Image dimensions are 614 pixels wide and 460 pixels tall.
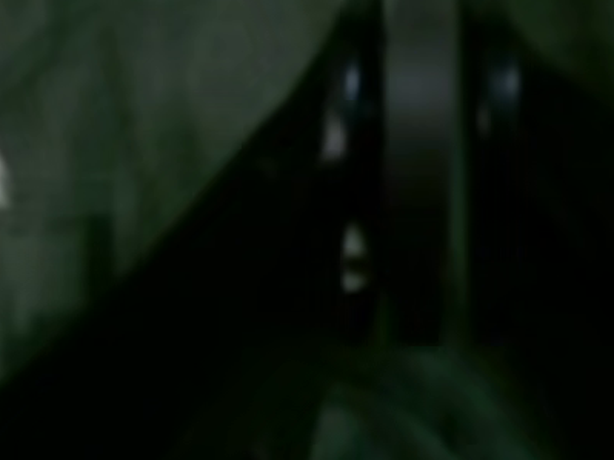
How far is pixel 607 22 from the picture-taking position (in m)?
0.140

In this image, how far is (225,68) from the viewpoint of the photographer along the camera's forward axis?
0.170 metres

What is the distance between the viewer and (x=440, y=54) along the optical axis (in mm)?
93

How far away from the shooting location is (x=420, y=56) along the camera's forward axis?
93 millimetres

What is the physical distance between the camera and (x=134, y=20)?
0.172 meters

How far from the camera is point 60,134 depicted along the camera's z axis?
18.8 centimetres
